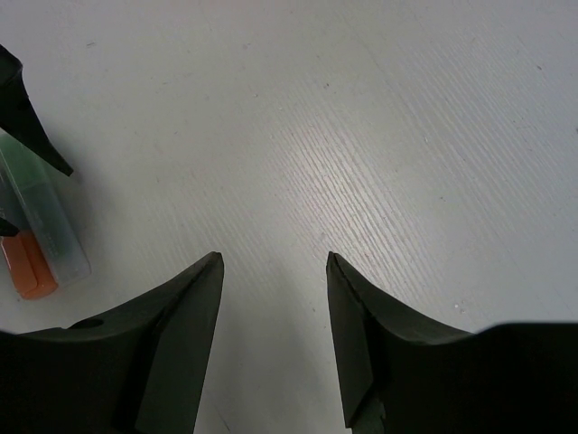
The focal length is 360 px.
For the point at (339, 295) and the point at (486, 80), whose distance to the camera is larger?
=> point at (486, 80)
I'd like the distance from the camera to the point at (551, 63). Measure in cm. Just the number.
=> 26.0
Tell me how far it is between the point at (171, 381) and the point at (551, 63). Measure in cm. Just the number.
=> 32.4
From the camera's point of view, which is nearer: the point at (398, 210) or the point at (171, 381)?
=> point at (171, 381)
What distance is the point at (451, 119) from the camera at (cm)? Just the number.
=> 25.7
what depth is the point at (448, 259) at
Measure in cm. Just the number.
=> 24.4
